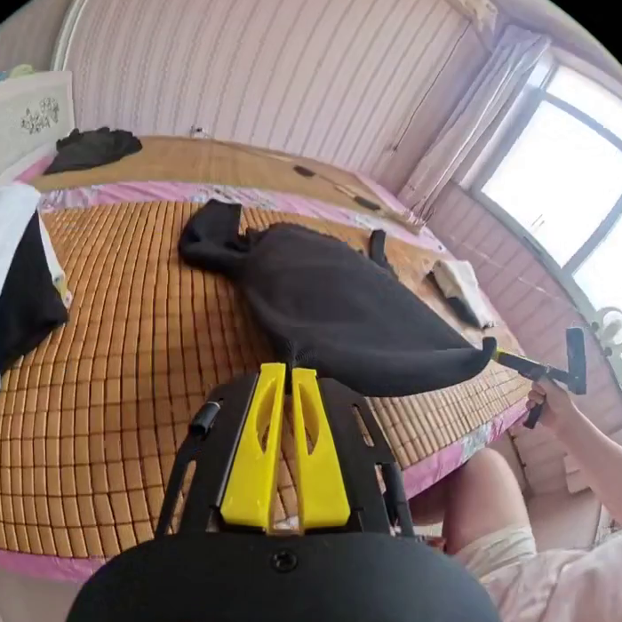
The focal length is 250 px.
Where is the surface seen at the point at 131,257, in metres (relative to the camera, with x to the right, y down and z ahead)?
(-0.407, -0.143, 0.489)

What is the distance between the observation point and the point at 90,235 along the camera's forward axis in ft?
1.639

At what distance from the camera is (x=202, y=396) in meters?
0.340

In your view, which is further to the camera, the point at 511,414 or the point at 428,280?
the point at 428,280

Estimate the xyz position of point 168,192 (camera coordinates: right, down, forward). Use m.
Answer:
(-0.491, -0.446, 0.770)

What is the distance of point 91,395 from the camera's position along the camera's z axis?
26.8cm

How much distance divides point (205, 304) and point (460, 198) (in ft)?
7.223

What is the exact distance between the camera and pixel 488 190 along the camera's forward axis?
1.714 metres

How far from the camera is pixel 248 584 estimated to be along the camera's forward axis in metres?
0.029

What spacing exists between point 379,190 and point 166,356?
188.4cm

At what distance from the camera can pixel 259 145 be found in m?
1.555

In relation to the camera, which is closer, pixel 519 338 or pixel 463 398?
pixel 463 398

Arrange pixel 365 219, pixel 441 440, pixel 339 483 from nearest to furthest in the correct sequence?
pixel 339 483 < pixel 441 440 < pixel 365 219

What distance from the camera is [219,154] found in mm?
1241

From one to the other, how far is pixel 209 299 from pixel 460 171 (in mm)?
2315

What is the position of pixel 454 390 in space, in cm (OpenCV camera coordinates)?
(38.4, 19.3, 58.0)

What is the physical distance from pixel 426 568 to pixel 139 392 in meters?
0.399

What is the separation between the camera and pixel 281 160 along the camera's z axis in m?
1.472

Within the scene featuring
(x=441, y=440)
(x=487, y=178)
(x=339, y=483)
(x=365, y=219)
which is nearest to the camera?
(x=339, y=483)

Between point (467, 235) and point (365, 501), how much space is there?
7.292 ft

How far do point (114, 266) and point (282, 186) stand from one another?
0.866 m

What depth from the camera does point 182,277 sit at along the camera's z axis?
496mm

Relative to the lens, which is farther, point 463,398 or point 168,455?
point 463,398
